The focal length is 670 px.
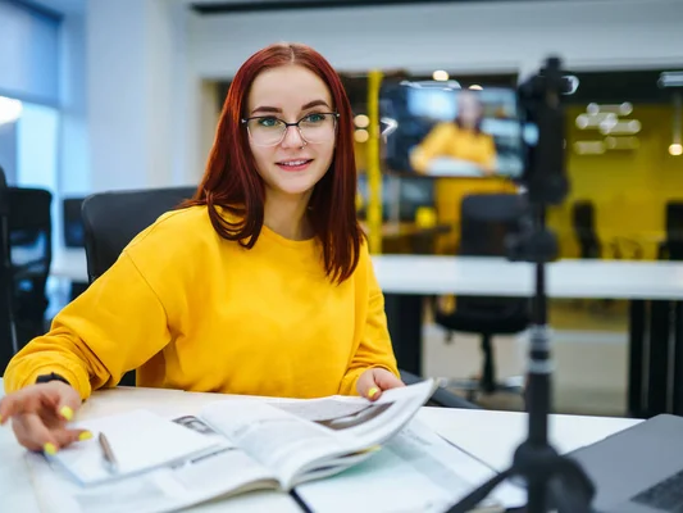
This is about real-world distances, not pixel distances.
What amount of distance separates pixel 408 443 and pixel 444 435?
8 cm

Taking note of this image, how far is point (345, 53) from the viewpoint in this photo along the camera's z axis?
551 cm

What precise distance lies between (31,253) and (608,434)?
6.13ft

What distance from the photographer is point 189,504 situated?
694 millimetres

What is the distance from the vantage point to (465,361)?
473cm

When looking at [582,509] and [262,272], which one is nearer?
[582,509]

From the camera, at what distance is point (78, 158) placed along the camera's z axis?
18.6 feet

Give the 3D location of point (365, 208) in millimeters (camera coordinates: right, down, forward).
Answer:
(214, -424, 5887)

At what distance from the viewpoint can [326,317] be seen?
1.22 meters

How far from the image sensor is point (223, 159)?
1.22m

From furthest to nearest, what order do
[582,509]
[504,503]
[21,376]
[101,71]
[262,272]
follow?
[101,71]
[262,272]
[21,376]
[504,503]
[582,509]

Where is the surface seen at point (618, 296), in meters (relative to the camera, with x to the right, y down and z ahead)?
(1.05, 0.15, 2.56)

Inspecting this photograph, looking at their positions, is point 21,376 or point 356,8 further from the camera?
point 356,8

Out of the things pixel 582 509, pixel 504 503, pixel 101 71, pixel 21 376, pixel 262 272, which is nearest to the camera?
pixel 582 509

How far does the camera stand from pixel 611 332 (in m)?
5.54

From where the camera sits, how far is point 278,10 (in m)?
5.57

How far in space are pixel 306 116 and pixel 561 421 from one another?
648 mm

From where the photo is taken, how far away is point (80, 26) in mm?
5648

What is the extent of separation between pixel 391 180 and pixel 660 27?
239 cm

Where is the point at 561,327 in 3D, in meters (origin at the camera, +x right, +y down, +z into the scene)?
(1.83, 0.59, 5.56)

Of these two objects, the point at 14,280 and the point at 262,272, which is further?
the point at 14,280

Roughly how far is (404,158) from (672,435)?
506 centimetres

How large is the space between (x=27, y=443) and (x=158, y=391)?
11.9 inches
